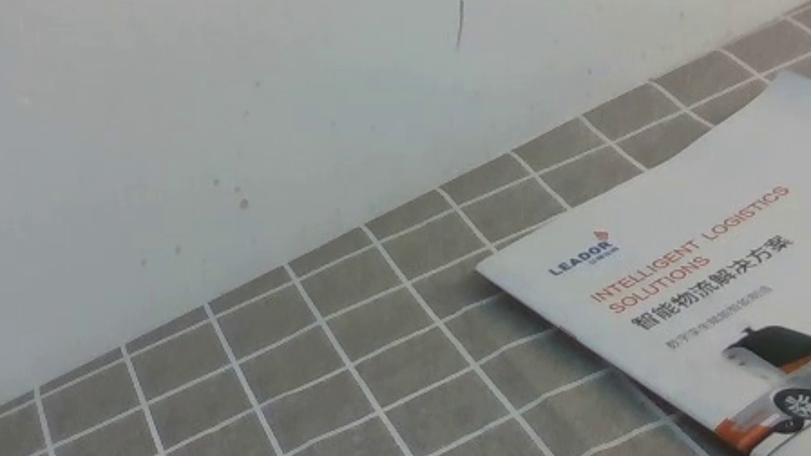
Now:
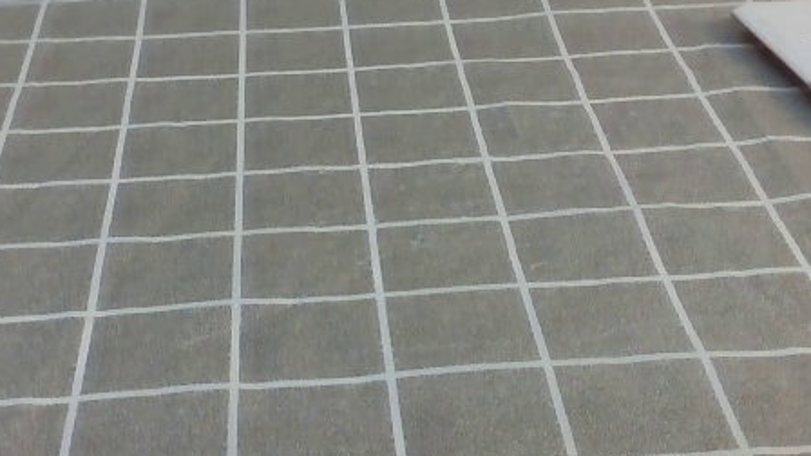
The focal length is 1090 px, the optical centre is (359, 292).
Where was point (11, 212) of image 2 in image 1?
out of view
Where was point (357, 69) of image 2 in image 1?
[167, 451]
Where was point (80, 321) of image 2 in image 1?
out of view
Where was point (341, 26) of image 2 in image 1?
[140, 405]
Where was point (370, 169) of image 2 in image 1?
out of view
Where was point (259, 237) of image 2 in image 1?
out of view
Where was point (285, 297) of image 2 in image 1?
out of view
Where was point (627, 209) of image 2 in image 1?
out of view
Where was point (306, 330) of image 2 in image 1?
out of view
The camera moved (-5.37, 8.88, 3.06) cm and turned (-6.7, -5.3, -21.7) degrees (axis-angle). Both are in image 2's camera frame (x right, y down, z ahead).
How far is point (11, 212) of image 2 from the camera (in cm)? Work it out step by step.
Same point in image 1: out of view, so can't triangulate
Estimated depth ≈ 42.2 cm
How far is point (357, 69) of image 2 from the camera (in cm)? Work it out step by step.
Same point in image 1: (167, 451)
Lens distortion: small
Without the rotation = (167, 451) rotated by (6.7, 5.3, 21.7) degrees = (248, 262)
Shift in y = 262 − 69 = 193 px
Pixels from centre = 262 − 292 = -30 px
Depth = (focal length × move down − pixels from centre × move ahead) / shift = (1090 × 8.88 − (-30) × 3.06) / 193 = (9679.2 − (-91.8)) / 193 = 9771 / 193 = 50.6 cm
